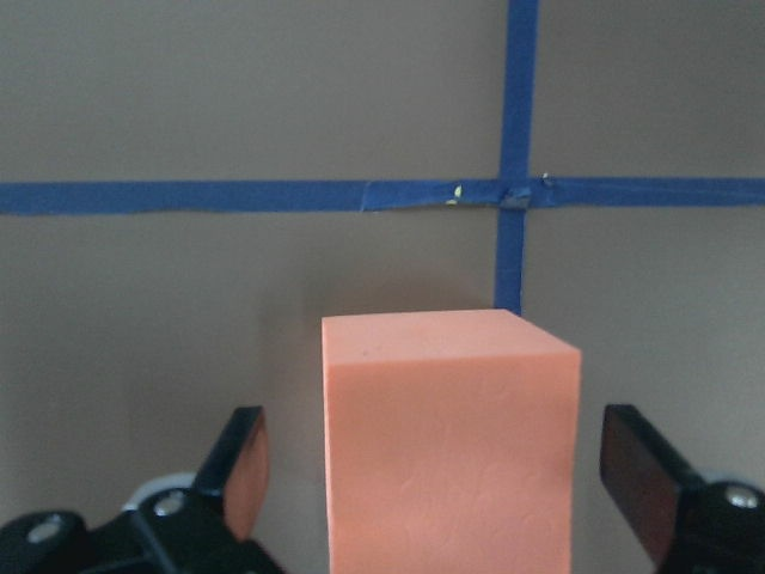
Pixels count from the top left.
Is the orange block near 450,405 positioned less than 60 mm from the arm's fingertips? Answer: yes
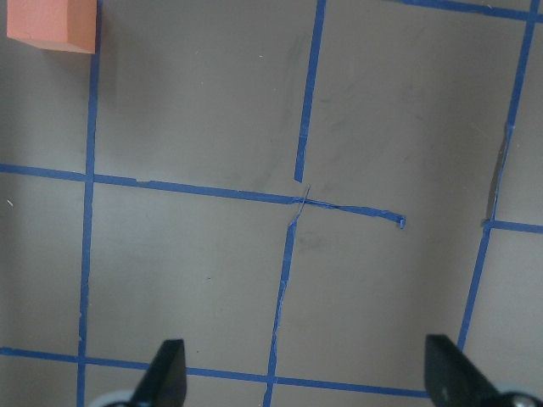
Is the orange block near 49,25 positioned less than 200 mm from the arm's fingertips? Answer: no
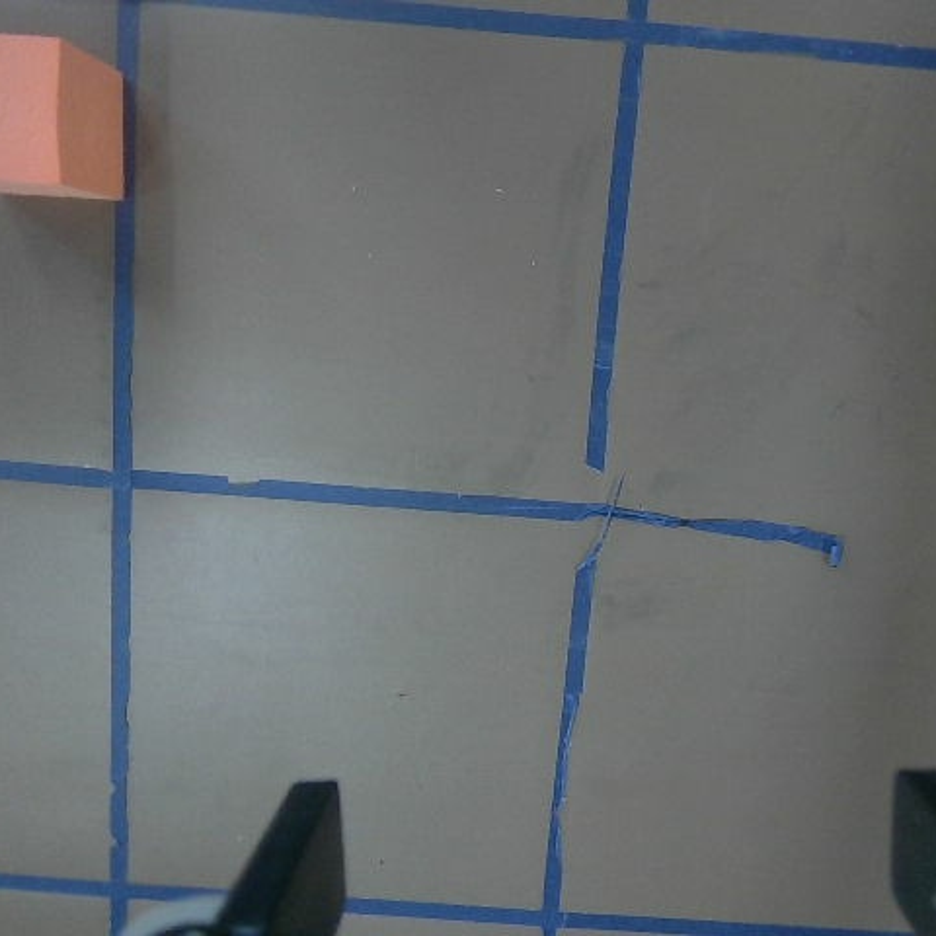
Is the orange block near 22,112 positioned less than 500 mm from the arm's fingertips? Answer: yes
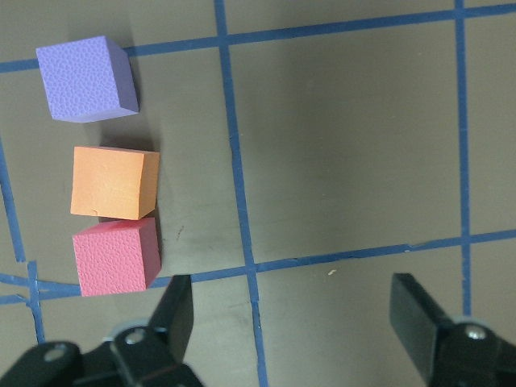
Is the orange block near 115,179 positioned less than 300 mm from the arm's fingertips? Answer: yes
